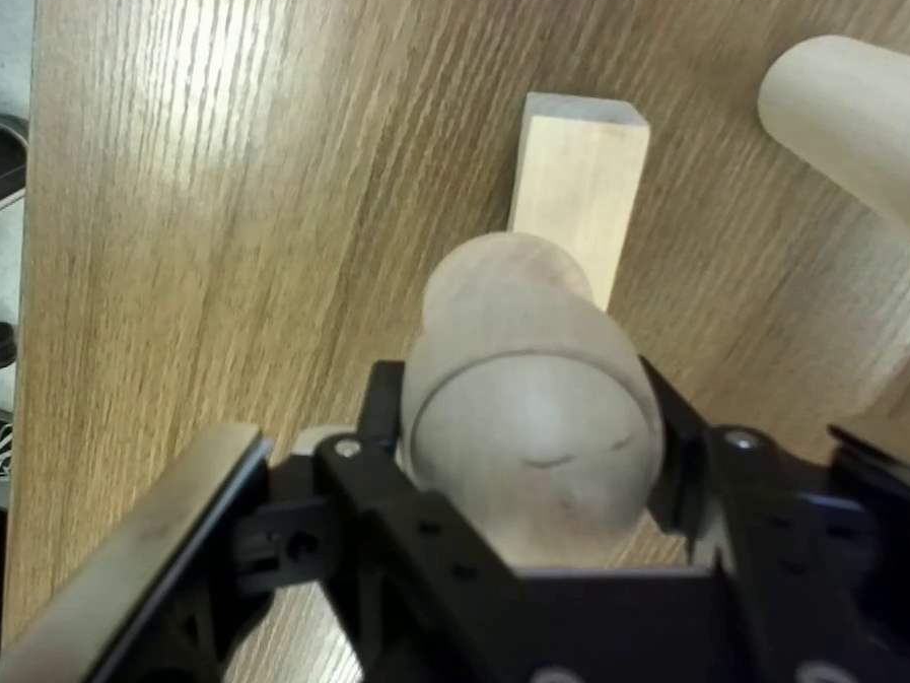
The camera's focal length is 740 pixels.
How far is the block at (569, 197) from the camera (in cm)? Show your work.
Actual span ≈ 3.1 cm
Edge pixels: (513, 188), (632, 209)
Apparent span = √((632 - 513)² + (209 - 188)²) = 121 px
Depth = focal length × actual span / apparent span = 740 × 3.1 / 121 = 19.0 cm
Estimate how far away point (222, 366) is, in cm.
26.7
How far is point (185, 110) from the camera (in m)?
0.224
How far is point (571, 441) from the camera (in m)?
0.125
